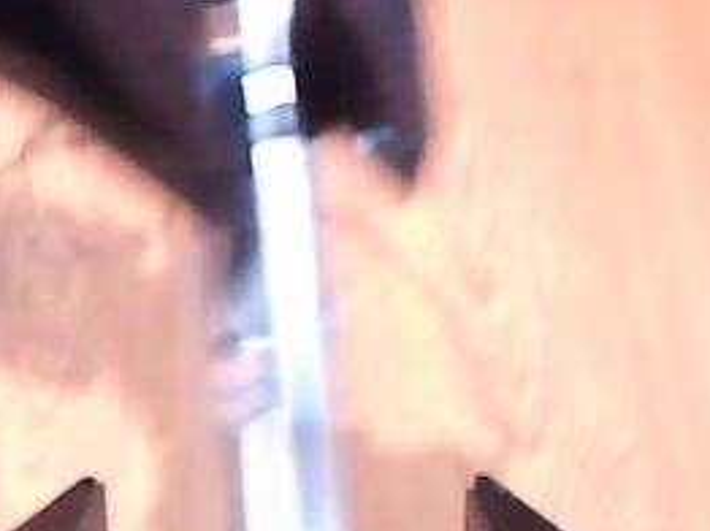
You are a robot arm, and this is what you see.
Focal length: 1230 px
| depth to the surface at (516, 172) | 0.523m |
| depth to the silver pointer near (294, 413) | 0.124m |
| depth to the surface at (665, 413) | 0.474m |
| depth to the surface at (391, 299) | 0.476m |
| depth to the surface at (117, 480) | 0.414m |
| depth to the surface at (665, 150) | 0.547m |
